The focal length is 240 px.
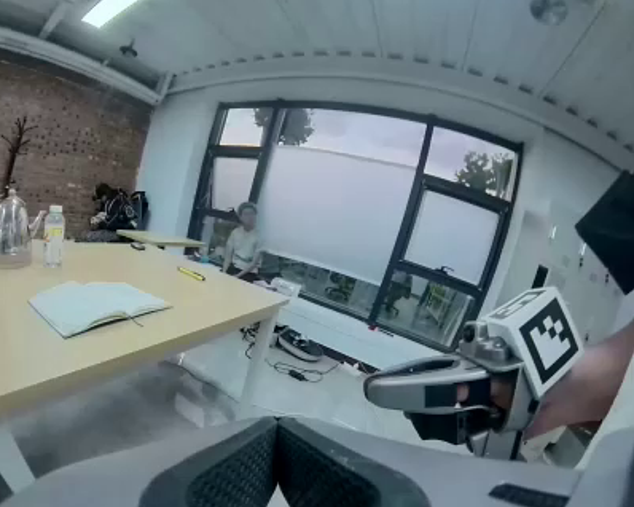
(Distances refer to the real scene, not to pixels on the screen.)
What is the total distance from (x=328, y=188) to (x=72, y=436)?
2916 millimetres

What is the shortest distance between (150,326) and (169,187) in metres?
3.285

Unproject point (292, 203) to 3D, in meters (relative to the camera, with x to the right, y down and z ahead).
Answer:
(-0.278, -0.592, 2.845)

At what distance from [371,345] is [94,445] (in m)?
2.211

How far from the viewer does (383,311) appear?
251.0cm

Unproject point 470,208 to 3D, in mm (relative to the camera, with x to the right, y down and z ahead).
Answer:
(1548, -498, 2343)

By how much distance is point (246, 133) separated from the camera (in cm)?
310.0

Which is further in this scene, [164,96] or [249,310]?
[164,96]

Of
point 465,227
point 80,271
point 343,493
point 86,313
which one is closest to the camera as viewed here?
point 343,493

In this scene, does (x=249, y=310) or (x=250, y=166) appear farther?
(x=250, y=166)

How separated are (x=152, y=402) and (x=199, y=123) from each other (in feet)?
11.083

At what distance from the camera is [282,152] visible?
9.572 ft

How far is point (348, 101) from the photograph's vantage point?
8.707ft

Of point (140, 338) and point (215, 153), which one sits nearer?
point (140, 338)

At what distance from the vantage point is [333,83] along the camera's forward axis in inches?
98.36

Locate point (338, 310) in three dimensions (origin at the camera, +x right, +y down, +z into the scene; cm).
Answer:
(24.8, 61.7, 262.7)

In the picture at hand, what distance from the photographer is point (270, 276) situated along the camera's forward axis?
9.423ft

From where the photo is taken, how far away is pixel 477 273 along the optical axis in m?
2.302

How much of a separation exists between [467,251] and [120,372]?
9.081ft

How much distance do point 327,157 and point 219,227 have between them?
67.18 inches

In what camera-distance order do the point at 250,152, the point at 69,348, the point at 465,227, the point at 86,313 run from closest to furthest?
the point at 69,348
the point at 86,313
the point at 465,227
the point at 250,152

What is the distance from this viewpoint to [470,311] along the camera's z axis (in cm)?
230.1

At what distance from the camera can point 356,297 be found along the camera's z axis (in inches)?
102.40
